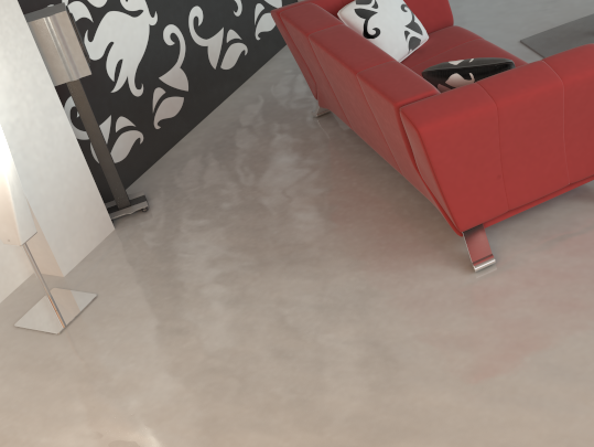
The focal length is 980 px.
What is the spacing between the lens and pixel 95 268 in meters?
4.80

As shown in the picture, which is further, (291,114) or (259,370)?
(291,114)

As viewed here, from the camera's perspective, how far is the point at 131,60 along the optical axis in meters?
5.36

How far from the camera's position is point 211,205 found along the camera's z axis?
198 inches

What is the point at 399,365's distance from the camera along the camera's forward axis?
3.65m

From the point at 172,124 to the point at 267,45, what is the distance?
1.07 m

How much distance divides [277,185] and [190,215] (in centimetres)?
46

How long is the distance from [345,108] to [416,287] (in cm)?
115

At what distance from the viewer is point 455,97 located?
12.4ft

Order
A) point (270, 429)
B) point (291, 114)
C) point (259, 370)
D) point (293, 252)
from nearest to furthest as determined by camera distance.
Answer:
point (270, 429) → point (259, 370) → point (293, 252) → point (291, 114)

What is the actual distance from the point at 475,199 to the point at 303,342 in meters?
0.91

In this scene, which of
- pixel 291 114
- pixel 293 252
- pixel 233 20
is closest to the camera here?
pixel 293 252

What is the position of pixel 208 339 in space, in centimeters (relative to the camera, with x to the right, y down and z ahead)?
(-36, 48, 409)

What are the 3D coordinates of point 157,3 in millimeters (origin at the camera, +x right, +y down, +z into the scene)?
(-772, -1217, 5498)

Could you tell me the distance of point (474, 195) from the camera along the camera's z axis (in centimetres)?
396

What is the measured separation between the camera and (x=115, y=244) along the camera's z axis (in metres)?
4.94

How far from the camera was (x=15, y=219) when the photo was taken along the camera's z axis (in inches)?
166

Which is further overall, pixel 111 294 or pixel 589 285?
pixel 111 294

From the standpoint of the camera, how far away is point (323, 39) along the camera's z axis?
179 inches

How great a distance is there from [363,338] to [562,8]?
3149 mm

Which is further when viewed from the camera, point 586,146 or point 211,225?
point 211,225

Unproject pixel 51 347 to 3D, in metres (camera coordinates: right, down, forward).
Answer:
(-1.06, 0.53, 4.34)

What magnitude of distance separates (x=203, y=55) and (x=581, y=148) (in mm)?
2619
